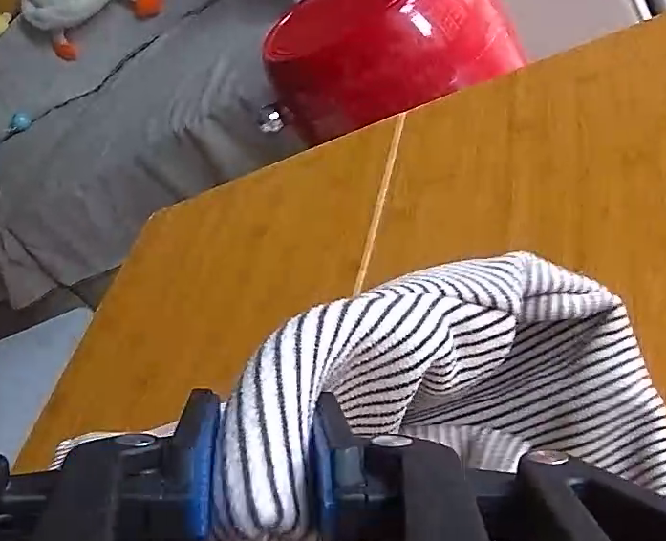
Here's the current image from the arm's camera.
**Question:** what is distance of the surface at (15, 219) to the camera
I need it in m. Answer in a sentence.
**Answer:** In this image, the depth of the surface at (15, 219) is roughly 1.431 meters.

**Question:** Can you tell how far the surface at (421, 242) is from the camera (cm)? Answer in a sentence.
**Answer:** From where the picture was taken, the surface at (421, 242) is about 39.6 centimeters away.

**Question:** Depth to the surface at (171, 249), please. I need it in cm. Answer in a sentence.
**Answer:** The surface at (171, 249) sits 57.2 centimeters from the camera.

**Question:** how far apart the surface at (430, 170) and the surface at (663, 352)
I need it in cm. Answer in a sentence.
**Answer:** The real-world distance between the surface at (430, 170) and the surface at (663, 352) is approximately 21.8 centimeters.

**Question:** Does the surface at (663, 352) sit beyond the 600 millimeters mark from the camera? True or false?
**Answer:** False.

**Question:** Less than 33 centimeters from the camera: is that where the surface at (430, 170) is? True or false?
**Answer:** False.

